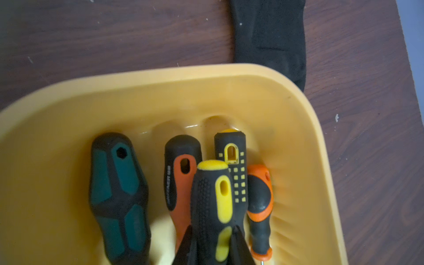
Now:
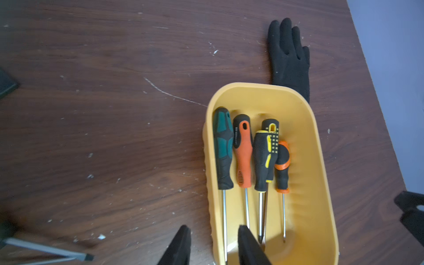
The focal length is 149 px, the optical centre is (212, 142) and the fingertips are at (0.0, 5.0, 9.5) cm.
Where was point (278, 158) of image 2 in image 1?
[251, 202]
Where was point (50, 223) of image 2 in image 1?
out of view
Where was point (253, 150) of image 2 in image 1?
[191, 223]
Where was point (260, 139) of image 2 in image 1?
[204, 189]
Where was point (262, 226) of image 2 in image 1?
out of view
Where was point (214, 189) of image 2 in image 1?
out of view
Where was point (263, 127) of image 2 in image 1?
[216, 149]
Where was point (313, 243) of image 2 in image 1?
out of view
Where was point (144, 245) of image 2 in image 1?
out of view
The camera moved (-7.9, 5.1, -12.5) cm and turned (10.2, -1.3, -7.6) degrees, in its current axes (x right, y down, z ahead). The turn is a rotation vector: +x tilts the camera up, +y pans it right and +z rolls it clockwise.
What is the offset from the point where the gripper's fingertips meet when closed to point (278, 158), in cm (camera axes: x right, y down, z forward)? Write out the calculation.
Match in image 1: (251, 202)
Lens distortion: small
Without the rotation = (251, 202) rotated by (-10.2, 1.3, 7.6) degrees = (248, 242)
Disparity in y = 242 - 158 = 84 px
Pixels from centre = 242 - 142 = 100 px
Depth = (focal length · move down - pixels from centre · move ahead) / disparity = (149 · 5.1 - 100 · (-12.5)) / 84 = (759.9 - (-1250)) / 84 = 2009.9 / 84 = 23.9 cm
Right of the camera ≈ 10.6 cm
Down from the camera ≈ 2.3 cm
From the fingertips = (right, down, depth) - fingertips = (10.6, 2.3, 23.9) - (0.0, 5.0, 9.5) = (10.6, -2.7, 14.4) cm
Would the fingertips close on that exact spot? no
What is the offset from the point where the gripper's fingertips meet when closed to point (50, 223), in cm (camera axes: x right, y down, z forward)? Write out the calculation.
Match in image 1: out of view, so can't triangulate
Depth by eye ≈ 15.8 cm
Right of the camera ≈ -17.4 cm
Down from the camera ≈ 8.0 cm
From the fingertips = (right, down, depth) - fingertips = (-17.4, 8.0, 15.8) - (0.0, 5.0, 9.5) = (-17.4, 3.0, 6.3) cm
Would the fingertips close on that exact spot? no
